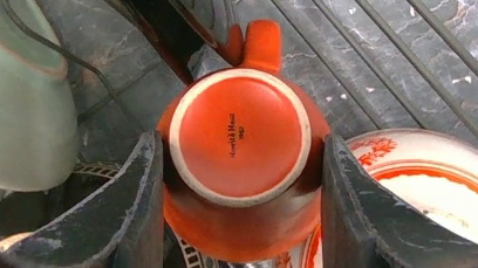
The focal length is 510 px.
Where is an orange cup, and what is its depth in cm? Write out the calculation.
Location: (241, 125)
Edges: (237, 65), (253, 260)
Size in pixels = √((253 - 237)² + (260 - 65)²) = 196 px
Actual size ≈ 5.3 cm
Distance = focal length × actual size / size in pixels = 510 × 5.3 / 196 = 13.8 cm
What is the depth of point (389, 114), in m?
0.249
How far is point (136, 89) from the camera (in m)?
0.270
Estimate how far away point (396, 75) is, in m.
0.252
